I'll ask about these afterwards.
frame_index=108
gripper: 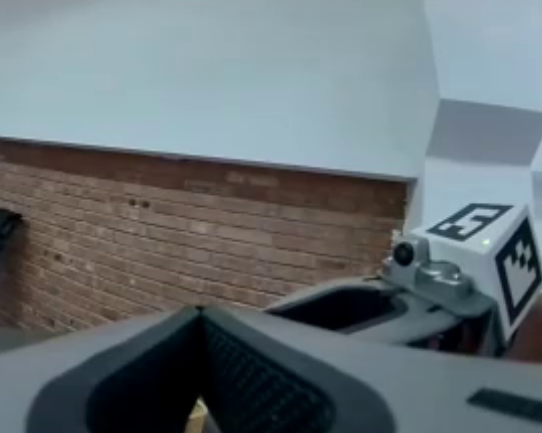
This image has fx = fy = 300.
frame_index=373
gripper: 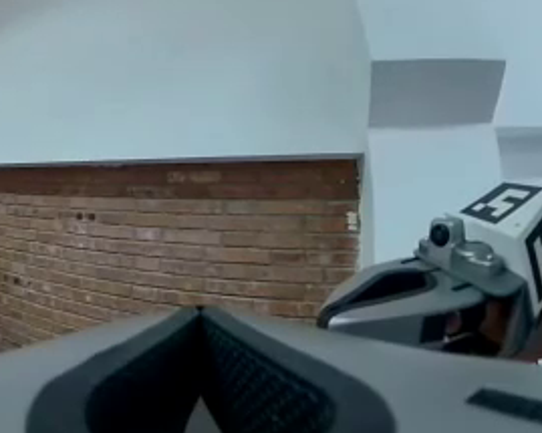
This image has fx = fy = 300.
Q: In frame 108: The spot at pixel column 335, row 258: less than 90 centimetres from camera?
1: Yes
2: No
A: 2
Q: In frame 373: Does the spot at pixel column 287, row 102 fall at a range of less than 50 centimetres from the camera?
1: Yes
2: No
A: 2
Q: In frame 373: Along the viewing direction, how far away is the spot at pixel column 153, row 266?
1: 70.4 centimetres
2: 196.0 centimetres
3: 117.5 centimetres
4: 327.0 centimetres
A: 3
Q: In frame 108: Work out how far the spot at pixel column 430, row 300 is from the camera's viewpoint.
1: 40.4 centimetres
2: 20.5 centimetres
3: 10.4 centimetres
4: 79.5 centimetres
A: 2
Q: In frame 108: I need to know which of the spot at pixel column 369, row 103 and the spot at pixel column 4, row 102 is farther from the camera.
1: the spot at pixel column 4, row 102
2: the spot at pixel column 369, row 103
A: 1
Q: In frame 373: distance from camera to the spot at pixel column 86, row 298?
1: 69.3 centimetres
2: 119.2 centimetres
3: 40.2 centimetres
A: 2
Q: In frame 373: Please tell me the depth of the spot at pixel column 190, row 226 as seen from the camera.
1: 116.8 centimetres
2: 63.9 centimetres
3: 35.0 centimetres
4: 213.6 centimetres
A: 1
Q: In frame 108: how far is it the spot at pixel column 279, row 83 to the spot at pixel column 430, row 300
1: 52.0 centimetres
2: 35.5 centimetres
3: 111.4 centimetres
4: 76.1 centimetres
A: 3
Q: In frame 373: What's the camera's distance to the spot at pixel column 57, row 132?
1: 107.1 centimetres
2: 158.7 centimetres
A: 1
